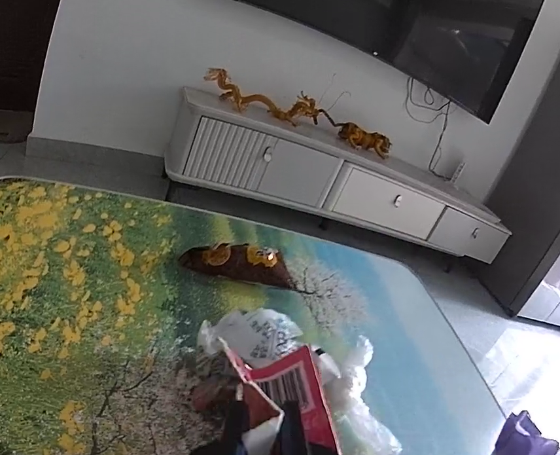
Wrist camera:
The image puts pixel (263,291) at a depth of 0.39 m.
The image puts pixel (87,75) at a depth of 1.41 m.
The image puts pixel (447,115) at a depth of 1.94 m.
The image puts pixel (473,16) at a depth of 1.61 m.
The image puts pixel (464,370) at a depth of 0.41 m.
The image puts pixel (146,372) at a depth of 0.25 m.
The image puts pixel (245,359) at a depth of 0.24 m.
